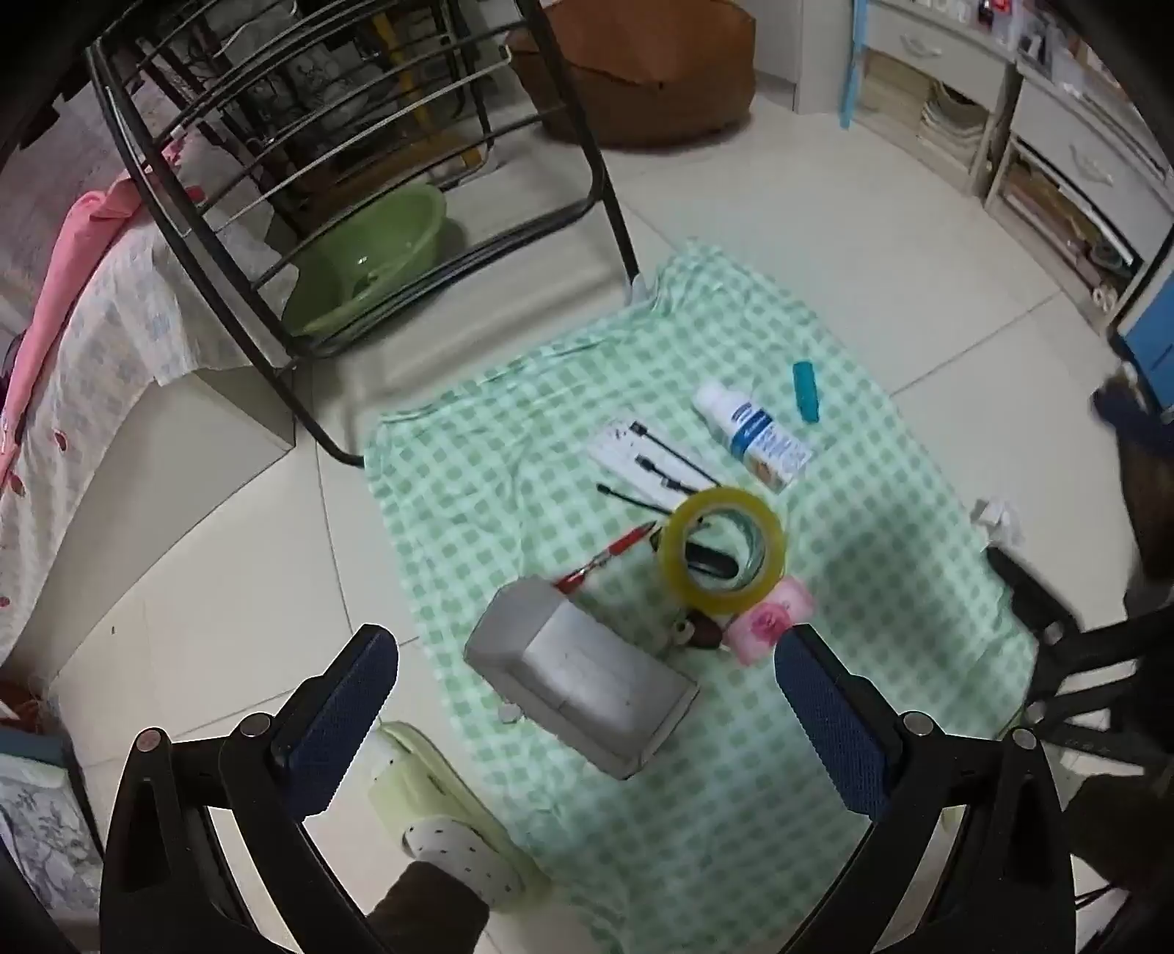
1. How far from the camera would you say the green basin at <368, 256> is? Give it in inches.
27.0 in
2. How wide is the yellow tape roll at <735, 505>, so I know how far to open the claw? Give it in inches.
4.7 in
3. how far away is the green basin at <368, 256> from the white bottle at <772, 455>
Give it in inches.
30.2 in
